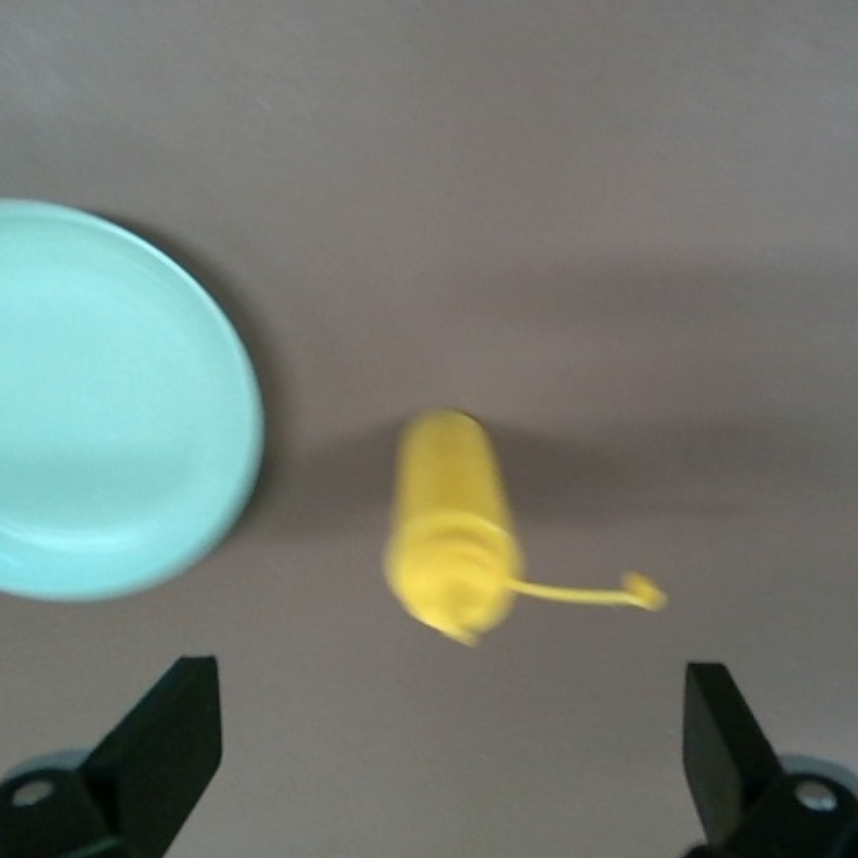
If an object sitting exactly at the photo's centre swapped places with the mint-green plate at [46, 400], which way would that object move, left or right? left
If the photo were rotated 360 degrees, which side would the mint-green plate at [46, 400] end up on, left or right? left
